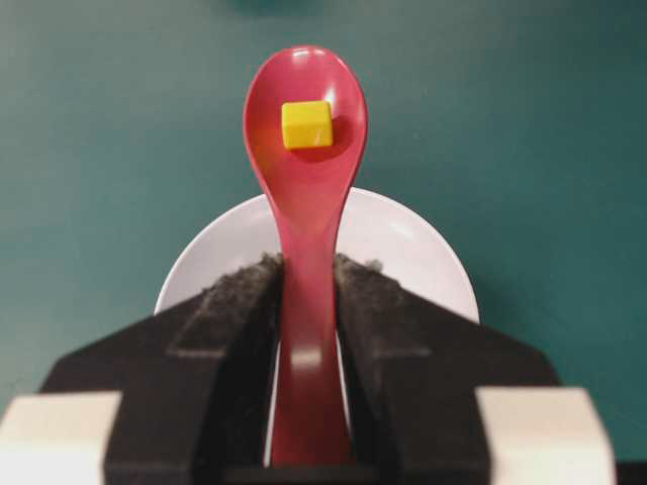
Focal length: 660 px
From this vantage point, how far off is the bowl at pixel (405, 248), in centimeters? Approx. 34cm
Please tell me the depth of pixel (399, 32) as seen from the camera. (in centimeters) Approx. 49cm
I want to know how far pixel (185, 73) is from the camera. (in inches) Approx. 19in
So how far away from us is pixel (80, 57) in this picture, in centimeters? Approx. 50cm
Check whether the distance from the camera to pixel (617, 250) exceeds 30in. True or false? False
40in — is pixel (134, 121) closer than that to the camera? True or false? True
